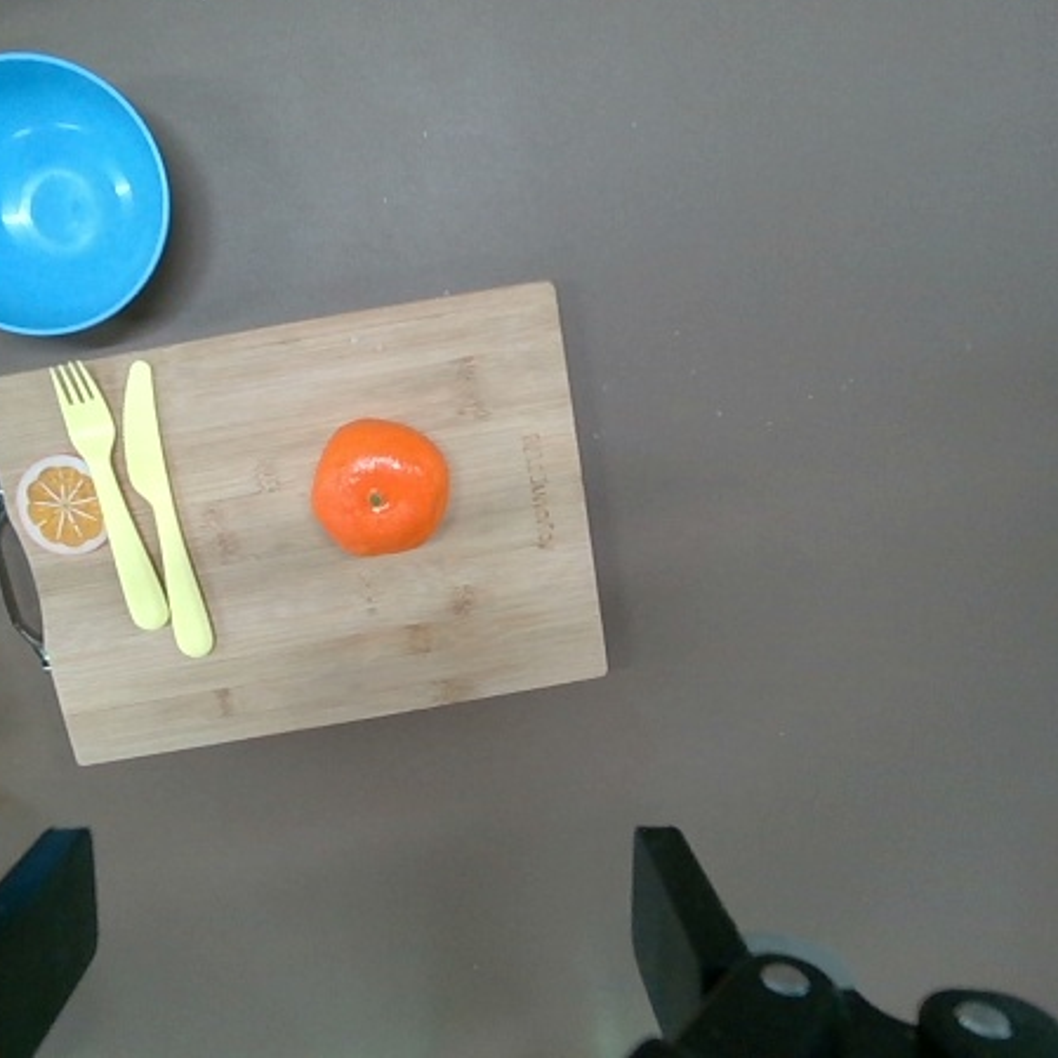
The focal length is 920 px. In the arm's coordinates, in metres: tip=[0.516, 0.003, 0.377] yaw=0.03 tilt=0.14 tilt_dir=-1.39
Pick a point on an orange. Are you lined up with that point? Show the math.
Orange: at (382, 474)
Where the gripper would land: (390, 485)
Gap right in the picture ≈ -0.004 m
Gap up in the picture ≈ 0.005 m
Picture right, in the arm's axes = (cos(yaw), sin(yaw)) = (cos(0.03), sin(0.03)) = (1.000, 0.030)
Picture up, in the arm's axes = (-sin(yaw), cos(yaw)) = (-0.030, 1.000)
Move = gap right × picture right + gap up × picture up = -0.004 × (1.000, 0.030) + 0.005 × (-0.030, 1.000) = (-0.004, 0.005) m
New position = tip + move = (0.516, 0.003) + (-0.004, 0.005) = (0.512, 0.008) m
Distance to move = √((-0.004)² + 0.005²) = 0.006 m
Lined up (within 0.02 m)? 0.006 < 0.02, so yes
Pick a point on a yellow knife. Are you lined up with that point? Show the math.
Yellow knife: at (142, 427)
Where the gripper would land: (390, 485)
Gap right in the picture ≈ -0.138 m
Gap up in the picture ≈ 0.026 m
Picture right, in the arm's axes = (cos(yaw), sin(yaw)) = (cos(0.03), sin(0.03)) = (1.000, 0.030)
Picture up, in the arm's axes = (-sin(yaw), cos(yaw)) = (-0.030, 1.000)
Move = gap right × picture right + gap up × picture up = -0.138 × (1.000, 0.030) + 0.026 × (-0.030, 1.000) = (-0.139, 0.022) m
New position = tip + move = (0.516, 0.003) + (-0.139, 0.022) = (0.377, 0.025) m
Distance to move = √((-0.139)² + 0.022²) = 0.141 m
Lined up (within 0.02 m)? 0.141 ≥ 0.02, so no
